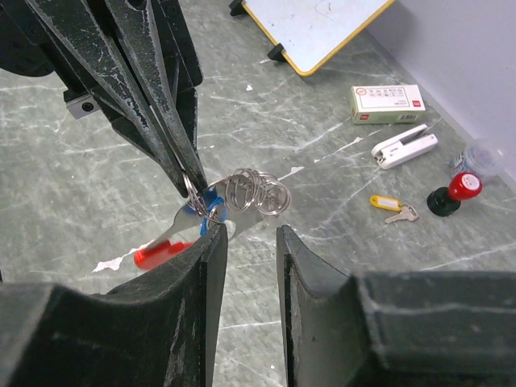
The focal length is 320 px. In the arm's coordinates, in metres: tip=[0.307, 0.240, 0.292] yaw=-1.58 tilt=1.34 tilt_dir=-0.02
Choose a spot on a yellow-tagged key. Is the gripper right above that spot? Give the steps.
Yellow-tagged key: pixel (382, 201)
Going straight down, the gripper lands at: (251, 302)
Error right in the image ≈ 0.190 m
Error up in the image ≈ 0.142 m
Image right, in the arm's axes = (cos(yaw), sin(yaw)) = (cos(-1.58), sin(-1.58)) = (-0.009, -1.000)
Image up, in the arm's axes = (-sin(yaw), cos(yaw)) = (1.000, -0.009)
Move = error right × image right + error up × image up = 0.190 × (-0.009, -1.000) + 0.142 × (1.000, -0.009) = (0.140, -0.191) m
Target = tip + move = (0.307, 0.240) + (0.140, -0.191) = (0.447, 0.049) m
Distance to move = √(0.140² + (-0.191)²) = 0.237 m
Lined up (within 0.02 m)? 0.237 ≥ 0.02, so no
